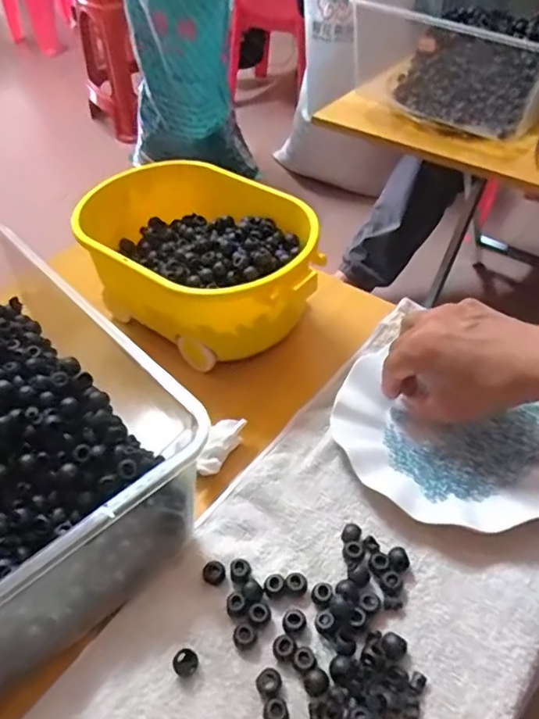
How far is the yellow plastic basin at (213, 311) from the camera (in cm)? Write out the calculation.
Endpoints: (71, 230), (319, 230)
Physical size: about 23.9 cm
Size in pixels = 319 - 71 = 248 px
Focal length: about 570 px
Depth = focal length * physical size / size in pixels = 570 * 23.9 / 248 = 54.9 cm
